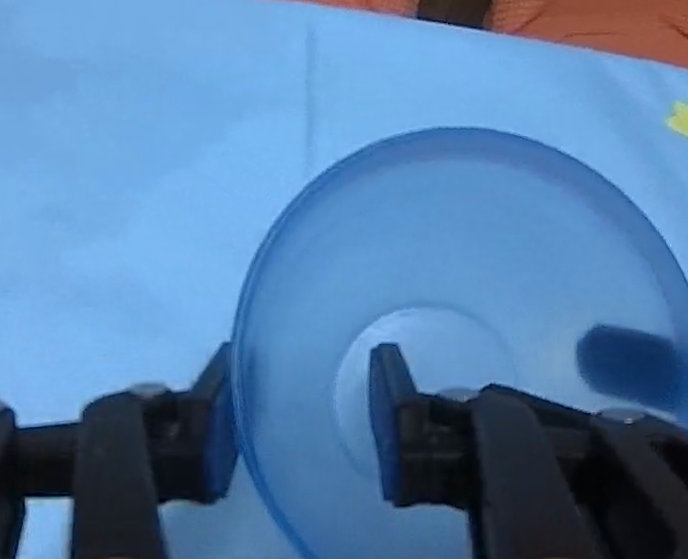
distant one of pixel (541, 176), pixel (254, 97): Pixel (254, 97).
estimated depth of pixel (236, 24): 324 mm.
pixel (136, 365) / pixel (598, 121) distance: 234 mm.
camera range to pixel (114, 484): 80 mm.
depth at pixel (133, 427): 95 mm.
camera range to pixel (598, 121): 333 mm.
d(pixel (541, 176), pixel (254, 97)): 180 mm.
camera range to pixel (136, 365): 233 mm.
